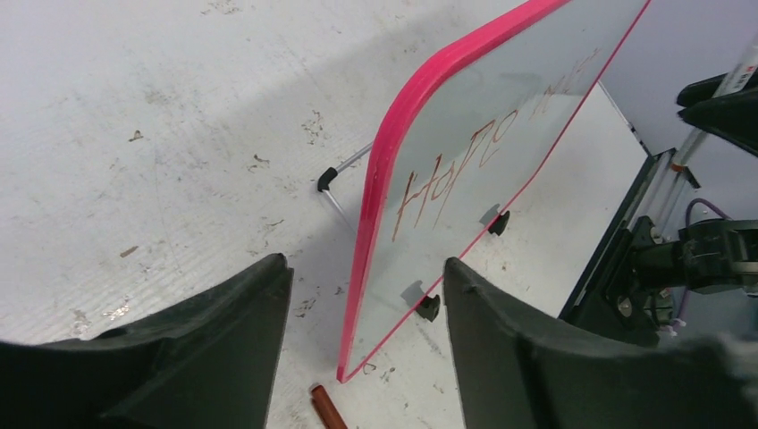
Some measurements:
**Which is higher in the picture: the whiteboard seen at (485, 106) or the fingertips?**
the whiteboard seen at (485, 106)

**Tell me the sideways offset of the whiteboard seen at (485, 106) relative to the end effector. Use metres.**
right 0.047

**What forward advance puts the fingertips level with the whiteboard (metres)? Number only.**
0.048

